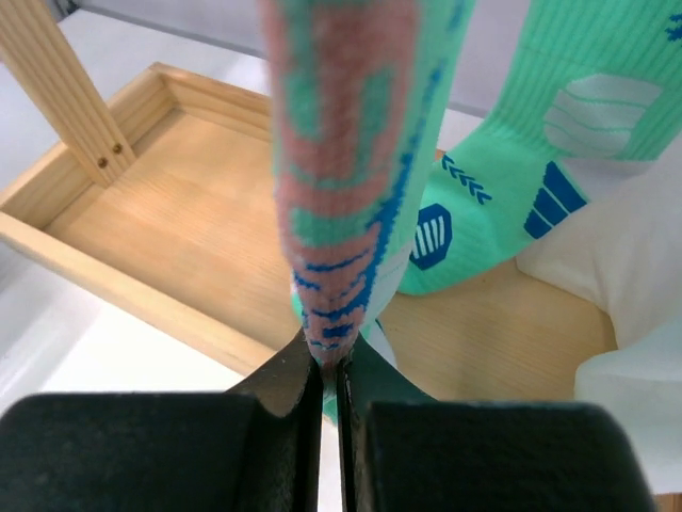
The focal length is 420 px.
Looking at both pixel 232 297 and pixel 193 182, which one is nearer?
pixel 232 297

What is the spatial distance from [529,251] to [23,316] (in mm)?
425

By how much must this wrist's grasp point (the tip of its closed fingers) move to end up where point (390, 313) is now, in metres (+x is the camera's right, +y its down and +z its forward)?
(0.044, 0.023, 0.189)

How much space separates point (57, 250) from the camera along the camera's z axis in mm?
322

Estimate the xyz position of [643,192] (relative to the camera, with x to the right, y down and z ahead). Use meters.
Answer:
(0.184, -0.041, 0.251)

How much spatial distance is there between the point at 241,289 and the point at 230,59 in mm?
348

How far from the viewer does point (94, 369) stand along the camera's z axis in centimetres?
32.3

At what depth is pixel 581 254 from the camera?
314mm

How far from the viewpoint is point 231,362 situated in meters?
0.291

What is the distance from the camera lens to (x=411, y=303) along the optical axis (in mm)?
342

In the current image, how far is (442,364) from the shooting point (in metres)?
0.314

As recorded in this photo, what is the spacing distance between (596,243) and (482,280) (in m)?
0.088

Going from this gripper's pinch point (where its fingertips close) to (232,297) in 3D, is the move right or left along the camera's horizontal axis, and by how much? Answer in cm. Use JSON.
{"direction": "left", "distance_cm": 8.7}

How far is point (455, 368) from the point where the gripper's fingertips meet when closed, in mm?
196

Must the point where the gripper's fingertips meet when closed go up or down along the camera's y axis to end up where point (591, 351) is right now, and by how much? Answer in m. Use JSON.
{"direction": "down", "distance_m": 0.050}

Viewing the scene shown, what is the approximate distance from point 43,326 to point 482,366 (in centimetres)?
35.6

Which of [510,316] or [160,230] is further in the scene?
[160,230]

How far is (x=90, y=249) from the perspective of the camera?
0.380 meters

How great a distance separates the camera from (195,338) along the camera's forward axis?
0.289m

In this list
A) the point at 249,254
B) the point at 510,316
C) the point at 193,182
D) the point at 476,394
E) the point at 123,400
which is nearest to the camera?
the point at 123,400

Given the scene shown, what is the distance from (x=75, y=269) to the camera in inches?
12.31

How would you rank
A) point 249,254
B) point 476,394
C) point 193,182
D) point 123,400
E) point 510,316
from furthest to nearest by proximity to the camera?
point 193,182 > point 249,254 > point 510,316 > point 476,394 > point 123,400

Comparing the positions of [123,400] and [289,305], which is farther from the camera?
[289,305]

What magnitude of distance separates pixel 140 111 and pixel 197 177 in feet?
0.324

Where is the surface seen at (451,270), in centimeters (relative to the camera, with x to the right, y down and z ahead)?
(8.4, 0.8, 31.8)

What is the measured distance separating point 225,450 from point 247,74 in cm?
56.1

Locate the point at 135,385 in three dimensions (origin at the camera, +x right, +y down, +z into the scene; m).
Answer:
(-0.156, 0.096, 0.315)
